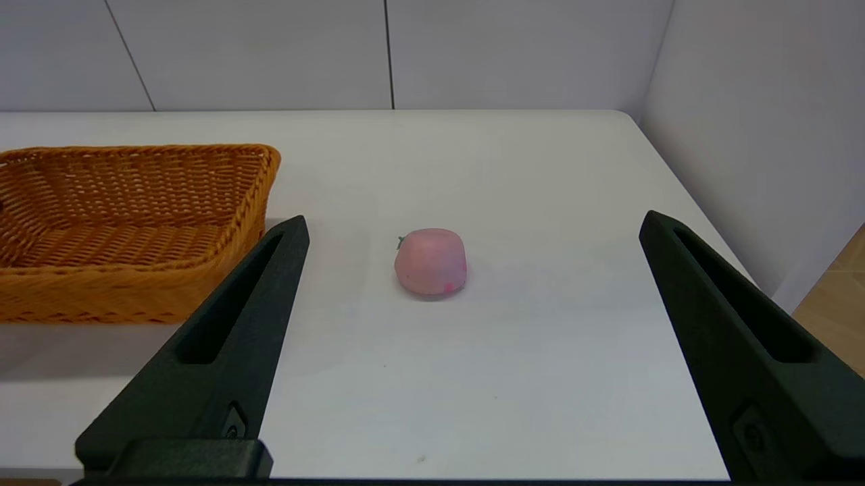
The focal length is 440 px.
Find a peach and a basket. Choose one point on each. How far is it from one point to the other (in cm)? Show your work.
Peach: pixel (430, 262), depth ≈ 38.1 cm
Basket: pixel (128, 229), depth ≈ 47.9 cm
Gap across the image ≈ 33.4 cm
Depth gap = 47.9 - 38.1 = 9.8 cm
Distance = √(gap across the image² + depth gap²) = √(33.4² + 9.8²) = 34.8 cm
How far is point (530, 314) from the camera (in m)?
0.378
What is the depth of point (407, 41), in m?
0.614
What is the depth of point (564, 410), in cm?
31.1
